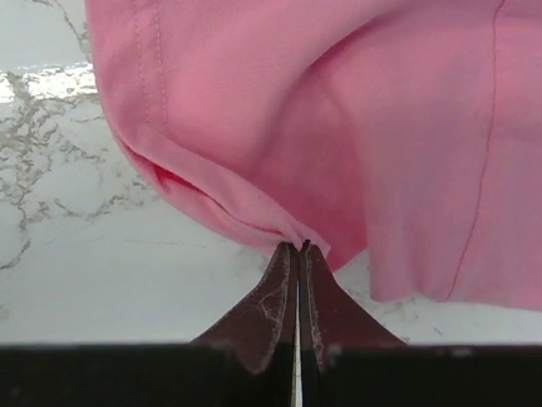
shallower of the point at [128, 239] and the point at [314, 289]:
The point at [314, 289].
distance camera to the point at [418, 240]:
18 cm.
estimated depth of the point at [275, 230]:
16 cm.
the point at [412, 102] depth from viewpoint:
16 cm.
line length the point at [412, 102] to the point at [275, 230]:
6 cm.
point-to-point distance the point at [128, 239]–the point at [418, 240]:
11 cm.
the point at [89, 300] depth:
20 cm.
